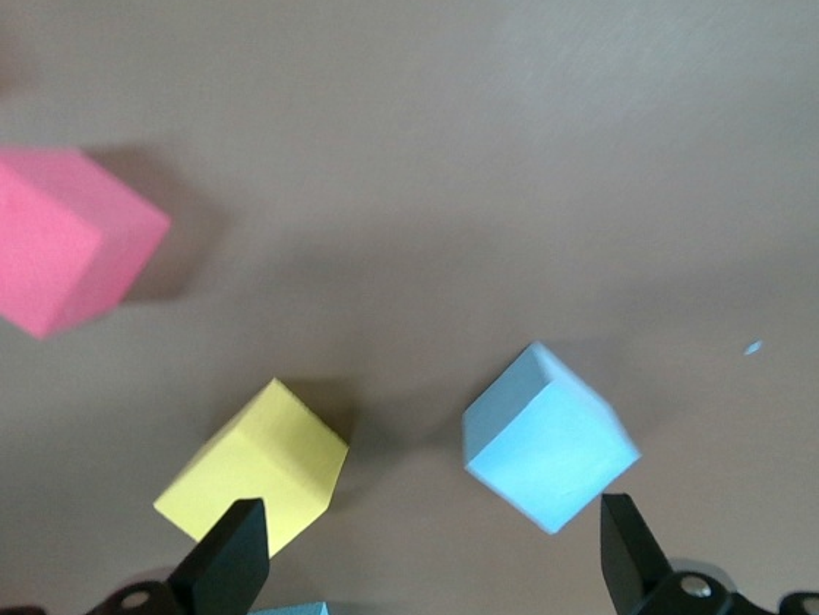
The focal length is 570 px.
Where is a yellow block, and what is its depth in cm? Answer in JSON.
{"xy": [274, 454], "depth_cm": 27.5}
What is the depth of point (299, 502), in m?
0.28
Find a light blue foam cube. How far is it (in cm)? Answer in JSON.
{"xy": [547, 444], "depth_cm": 27.2}
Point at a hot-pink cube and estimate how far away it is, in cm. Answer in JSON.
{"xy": [79, 235], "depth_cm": 24.3}
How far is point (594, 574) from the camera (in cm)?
36.2
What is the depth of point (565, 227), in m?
0.31
